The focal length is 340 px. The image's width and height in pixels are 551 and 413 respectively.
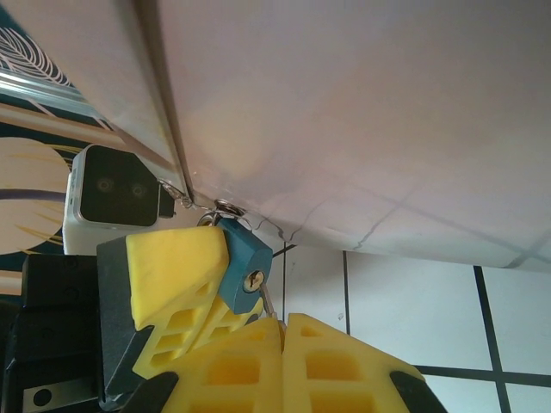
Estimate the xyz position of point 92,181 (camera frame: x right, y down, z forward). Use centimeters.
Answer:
(-9.4, -1.5, 17.4)

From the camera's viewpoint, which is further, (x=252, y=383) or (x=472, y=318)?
(x=472, y=318)

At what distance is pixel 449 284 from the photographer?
0.163m

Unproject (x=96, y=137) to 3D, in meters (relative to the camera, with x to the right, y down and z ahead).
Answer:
(-0.418, -0.171, 0.792)

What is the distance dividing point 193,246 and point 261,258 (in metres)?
0.024

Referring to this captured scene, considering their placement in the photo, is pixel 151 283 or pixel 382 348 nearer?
pixel 151 283

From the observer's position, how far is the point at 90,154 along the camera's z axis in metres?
0.174

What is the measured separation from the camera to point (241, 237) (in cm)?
11.2

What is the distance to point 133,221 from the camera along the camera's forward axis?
18.7 cm

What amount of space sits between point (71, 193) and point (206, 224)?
97 millimetres

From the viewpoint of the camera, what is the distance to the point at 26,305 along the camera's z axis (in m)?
0.135

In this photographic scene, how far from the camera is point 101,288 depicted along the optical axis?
135 mm

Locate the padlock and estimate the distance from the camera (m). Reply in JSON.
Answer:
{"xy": [244, 265], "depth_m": 0.108}

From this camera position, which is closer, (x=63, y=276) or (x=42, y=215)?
(x=63, y=276)

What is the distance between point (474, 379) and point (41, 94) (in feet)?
3.033

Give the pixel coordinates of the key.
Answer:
[268, 303]

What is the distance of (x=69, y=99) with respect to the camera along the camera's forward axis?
0.774 meters

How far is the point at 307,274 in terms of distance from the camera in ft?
0.952

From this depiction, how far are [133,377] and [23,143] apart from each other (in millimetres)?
803
